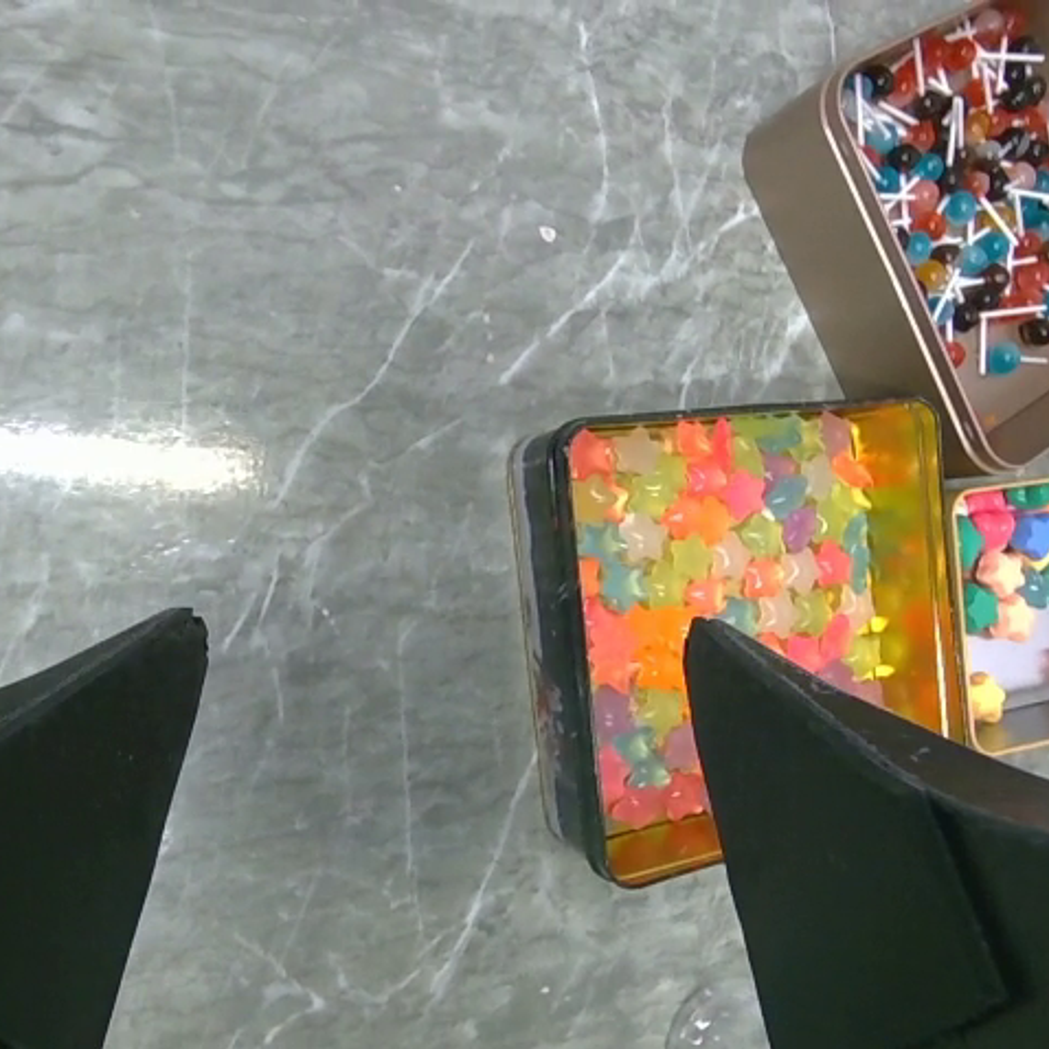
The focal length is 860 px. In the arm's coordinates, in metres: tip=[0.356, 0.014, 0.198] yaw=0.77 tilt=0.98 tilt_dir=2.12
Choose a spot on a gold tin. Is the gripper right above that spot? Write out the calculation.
Gold tin: pixel (815, 192)
Where the gripper would land: (310, 607)
Error right in the image ≈ 0.198 m
Error up in the image ≈ 0.176 m
Image right, in the arm's axes = (cos(yaw), sin(yaw)) = (cos(0.77), sin(0.77)) = (0.718, 0.696)
Image up, in the arm's axes = (-sin(yaw), cos(yaw)) = (-0.696, 0.718)
Move = error right × image right + error up × image up = 0.198 × (0.718, 0.696) + 0.176 × (-0.696, 0.718) = (0.020, 0.264) m
Target = tip + move = (0.356, 0.014) + (0.020, 0.264) = (0.376, 0.278) m
Distance to move = √(0.020² + 0.264²) = 0.265 m
Lined up (within 0.02 m)? 0.265 ≥ 0.02, so no
